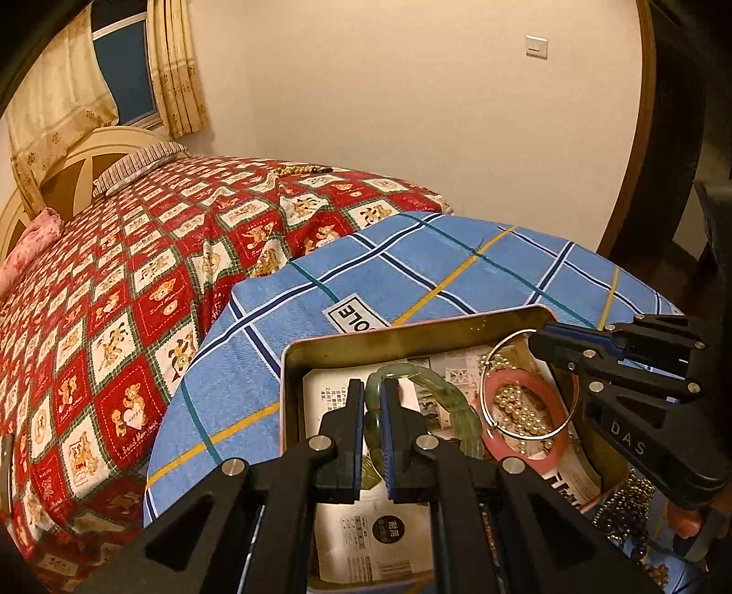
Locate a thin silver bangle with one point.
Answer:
[492,366]

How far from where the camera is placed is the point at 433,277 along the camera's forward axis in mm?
271

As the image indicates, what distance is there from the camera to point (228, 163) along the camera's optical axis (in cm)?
77.9

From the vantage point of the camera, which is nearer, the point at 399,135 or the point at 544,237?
the point at 544,237

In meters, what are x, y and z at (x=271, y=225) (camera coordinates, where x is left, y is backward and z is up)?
(0.135, -0.361, 0.124)

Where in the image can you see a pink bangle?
(549, 389)

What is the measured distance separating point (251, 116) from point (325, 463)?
2.493 meters

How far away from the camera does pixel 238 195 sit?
0.481 m

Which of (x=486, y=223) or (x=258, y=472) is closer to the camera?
(x=258, y=472)

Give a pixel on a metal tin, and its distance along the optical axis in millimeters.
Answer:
(414,329), 185 millimeters

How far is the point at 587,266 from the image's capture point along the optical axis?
272 mm

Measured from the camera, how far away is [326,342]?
18.1cm

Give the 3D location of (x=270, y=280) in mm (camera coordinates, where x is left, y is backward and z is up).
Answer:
(93, -254, 32)

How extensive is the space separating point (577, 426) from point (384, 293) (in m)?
0.203

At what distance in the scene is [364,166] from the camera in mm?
1453

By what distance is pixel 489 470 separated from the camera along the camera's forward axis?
67mm

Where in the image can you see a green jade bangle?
[451, 402]

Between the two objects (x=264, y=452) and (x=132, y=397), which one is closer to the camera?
(x=264, y=452)

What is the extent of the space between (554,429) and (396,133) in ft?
4.724

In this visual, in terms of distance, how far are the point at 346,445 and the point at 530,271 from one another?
10.91 inches

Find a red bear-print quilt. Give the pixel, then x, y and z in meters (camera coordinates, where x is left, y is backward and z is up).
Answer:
(137, 274), at (0.350, -0.318, 0.061)

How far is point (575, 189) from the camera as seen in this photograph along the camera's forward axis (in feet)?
2.742
